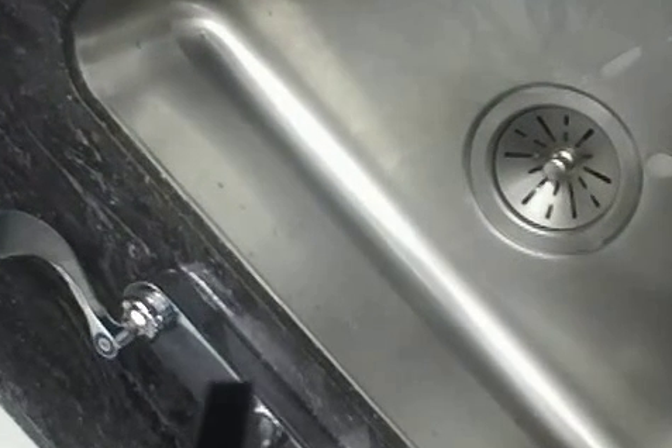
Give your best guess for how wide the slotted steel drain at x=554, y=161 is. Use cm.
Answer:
11.1 cm
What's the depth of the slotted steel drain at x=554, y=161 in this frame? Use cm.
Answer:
65.6 cm
